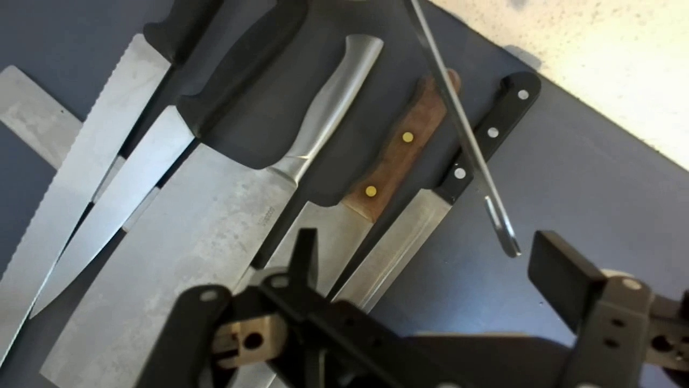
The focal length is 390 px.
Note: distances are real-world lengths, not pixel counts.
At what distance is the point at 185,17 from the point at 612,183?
12.71 inches

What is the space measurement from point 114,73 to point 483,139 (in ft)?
0.85

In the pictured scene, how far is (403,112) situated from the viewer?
0.884 ft

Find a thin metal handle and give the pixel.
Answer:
(464, 127)

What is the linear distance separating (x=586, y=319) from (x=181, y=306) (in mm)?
99

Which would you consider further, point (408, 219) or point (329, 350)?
point (408, 219)

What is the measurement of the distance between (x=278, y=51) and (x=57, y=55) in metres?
0.16

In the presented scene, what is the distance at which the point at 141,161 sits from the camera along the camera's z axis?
0.27 meters

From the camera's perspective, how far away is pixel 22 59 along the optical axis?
0.28 m

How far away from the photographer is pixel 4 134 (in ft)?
0.89

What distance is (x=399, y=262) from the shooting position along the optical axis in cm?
25.2

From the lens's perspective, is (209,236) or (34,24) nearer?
(209,236)

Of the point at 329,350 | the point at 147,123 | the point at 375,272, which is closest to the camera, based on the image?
the point at 329,350

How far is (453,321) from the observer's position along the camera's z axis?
0.829 feet

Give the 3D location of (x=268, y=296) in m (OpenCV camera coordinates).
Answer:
(-0.021, 0.028, 0.108)

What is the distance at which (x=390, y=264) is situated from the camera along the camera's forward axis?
0.25m

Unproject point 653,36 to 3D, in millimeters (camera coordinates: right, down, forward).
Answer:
(168, -87, 218)

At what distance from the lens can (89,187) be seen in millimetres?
260
